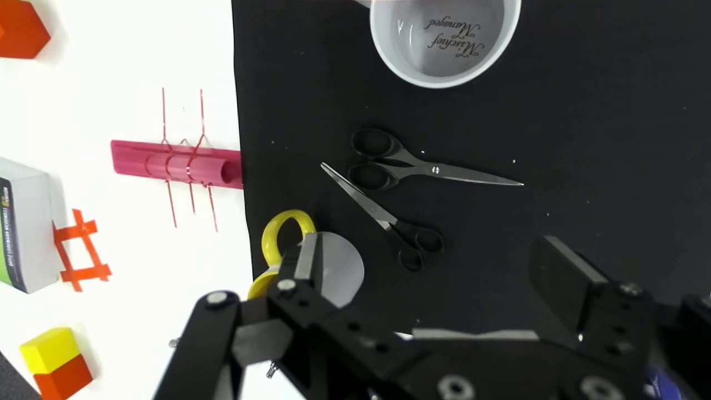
How much distance lies between pixel (446, 268) and pixel (317, 33), point to point? (Unit: cm)
Answer:
Roughly 25 cm.
Pixel (406, 64) and pixel (317, 33): which of them is farther from the lens?
Answer:
Pixel (317, 33).
Checking: how far is pixel (69, 36) from my camera right now? (Unit: cm)
Answer:
Roughly 49 cm.
Could you work out the distance between pixel (441, 284) and pixel (406, 64)? (Unit: cm)
Answer:
Roughly 21 cm.
the depth at pixel (441, 284)? (Unit: cm)
Answer:
Roughly 40 cm.
